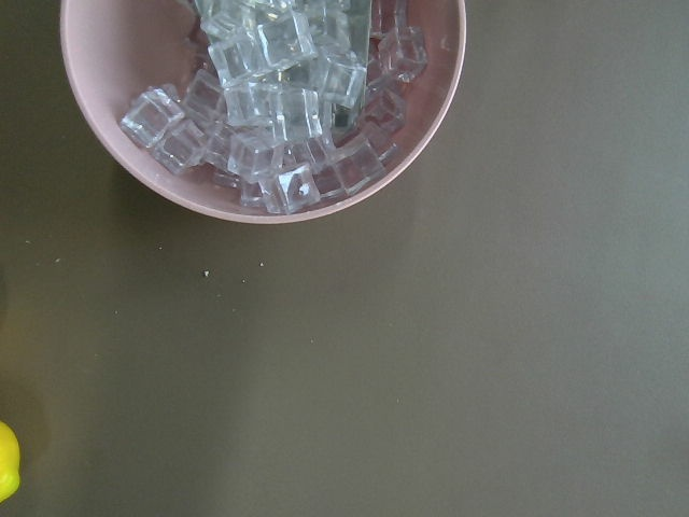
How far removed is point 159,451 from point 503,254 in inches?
10.47

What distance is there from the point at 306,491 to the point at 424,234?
190mm

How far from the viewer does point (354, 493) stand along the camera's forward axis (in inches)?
13.13

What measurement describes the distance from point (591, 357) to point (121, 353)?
31.8cm

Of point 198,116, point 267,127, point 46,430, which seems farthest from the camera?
point 46,430

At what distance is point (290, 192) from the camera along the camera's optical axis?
261mm

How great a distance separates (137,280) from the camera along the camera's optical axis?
13.08 inches

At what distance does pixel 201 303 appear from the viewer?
0.33 metres

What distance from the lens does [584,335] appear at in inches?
13.44

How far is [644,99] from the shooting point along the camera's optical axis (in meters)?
0.35

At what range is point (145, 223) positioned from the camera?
33.3 centimetres

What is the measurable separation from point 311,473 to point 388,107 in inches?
9.51

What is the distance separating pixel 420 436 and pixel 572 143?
22.7cm

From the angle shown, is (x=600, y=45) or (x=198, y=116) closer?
(x=198, y=116)

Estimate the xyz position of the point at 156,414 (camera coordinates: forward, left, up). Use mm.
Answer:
(330, 126, -104)

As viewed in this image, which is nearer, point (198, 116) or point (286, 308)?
point (198, 116)

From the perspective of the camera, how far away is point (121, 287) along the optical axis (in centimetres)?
33.2

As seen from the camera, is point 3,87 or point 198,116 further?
point 3,87

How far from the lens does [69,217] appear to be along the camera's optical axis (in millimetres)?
332

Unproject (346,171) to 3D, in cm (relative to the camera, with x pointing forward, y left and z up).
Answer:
(26.4, 0.0, 4.5)

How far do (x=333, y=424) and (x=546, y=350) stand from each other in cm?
15.4

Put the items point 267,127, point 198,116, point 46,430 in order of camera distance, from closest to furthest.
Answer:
point 267,127 → point 198,116 → point 46,430

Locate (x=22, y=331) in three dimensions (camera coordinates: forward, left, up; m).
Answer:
(0.328, 0.214, -0.049)
